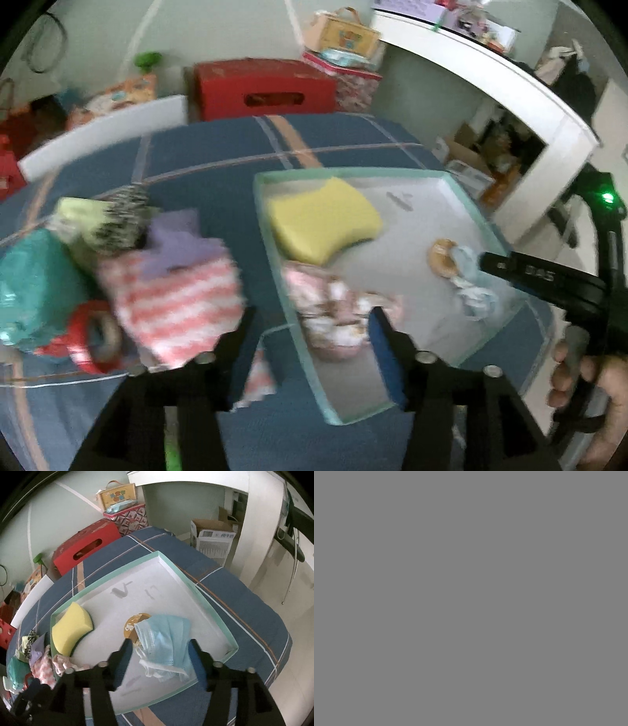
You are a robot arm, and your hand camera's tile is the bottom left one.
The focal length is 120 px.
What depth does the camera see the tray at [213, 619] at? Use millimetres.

165 millimetres

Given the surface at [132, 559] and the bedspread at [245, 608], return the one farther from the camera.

The surface at [132, 559]

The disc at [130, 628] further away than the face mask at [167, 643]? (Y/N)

Y

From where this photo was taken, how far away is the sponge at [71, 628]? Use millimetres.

174 millimetres

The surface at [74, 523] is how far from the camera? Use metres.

0.439 metres

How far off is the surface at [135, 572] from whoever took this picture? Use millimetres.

245 millimetres

